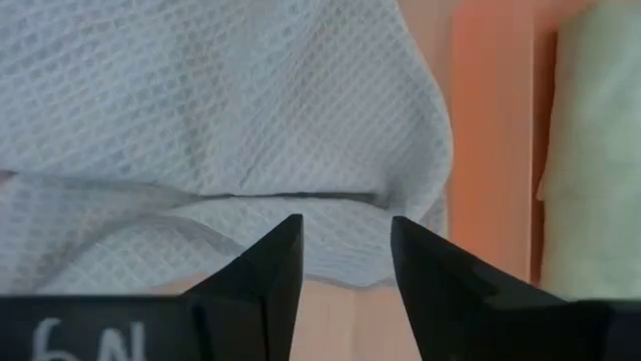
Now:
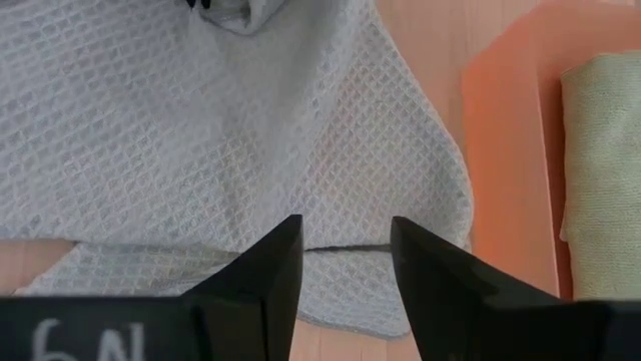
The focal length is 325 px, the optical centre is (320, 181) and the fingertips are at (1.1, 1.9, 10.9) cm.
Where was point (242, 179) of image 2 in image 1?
[206, 114]
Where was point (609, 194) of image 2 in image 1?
[594, 153]
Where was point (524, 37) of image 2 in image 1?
out of view
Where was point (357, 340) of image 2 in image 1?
[322, 289]
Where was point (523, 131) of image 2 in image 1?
[510, 77]
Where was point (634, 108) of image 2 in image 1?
[631, 63]
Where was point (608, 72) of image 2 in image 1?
[610, 21]
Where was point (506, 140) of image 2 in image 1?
[492, 87]
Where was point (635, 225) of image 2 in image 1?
[620, 186]
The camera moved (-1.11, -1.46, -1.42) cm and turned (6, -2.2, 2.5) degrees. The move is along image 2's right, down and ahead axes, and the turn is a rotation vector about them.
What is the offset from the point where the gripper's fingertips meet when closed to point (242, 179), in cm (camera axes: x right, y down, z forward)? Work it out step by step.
In image 1: (206, 114)
Lens distortion: small
With the camera's turn undone = (206, 114) rotated by (-6, 2.2, -2.5) degrees = (219, 154)
Shift in y = 154 - 179 = -25 px
Pixels from centre = 154 - 181 = -27 px
Depth = (focal length × move down - pixels from centre × move ahead) / shift = (325 × (-1.46) - (-27) × (-1.42)) / (-25) = (-474.5 - 38.34) / (-25) = -512.84 / (-25) = 20.5 cm
Right of the camera = (x - centre x) × depth / focal length = (242 - 320) × 20.5 / 325 = -4.9 cm
Down from the camera = (y - centre y) × depth / focal length = (179 - 181) × 20.5 / 325 = -0.1 cm
Offset = (right, down, depth) - fingertips = (-4.9, -0.1, 20.5) - (1.1, 1.9, 10.9) = (-6.0, -2.0, 9.6) cm
Between the fingers? no
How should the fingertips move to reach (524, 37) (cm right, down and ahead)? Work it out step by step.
In image 1: out of view, so can't triangulate
Estimated depth ≈ 19.3 cm
Right of the camera ≈ 12.3 cm
Down from the camera ≈ -8.7 cm
Offset = (right, down, depth) - fingertips = (12.3, -8.7, 19.3) - (1.1, 1.9, 10.9) = (11.2, -10.6, 8.4) cm
Between the fingers? no
